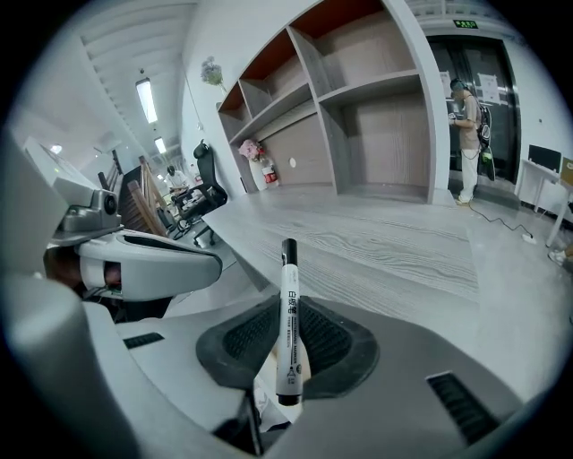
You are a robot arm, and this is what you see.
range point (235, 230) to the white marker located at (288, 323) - 33.2 centimeters.
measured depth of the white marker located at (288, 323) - 9.8 centimeters.
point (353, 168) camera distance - 42.7 centimeters.
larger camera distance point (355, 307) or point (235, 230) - Point (235, 230).
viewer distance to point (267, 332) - 8.2 centimeters.
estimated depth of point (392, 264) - 14.2 centimeters.
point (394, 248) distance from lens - 16.2 centimeters.
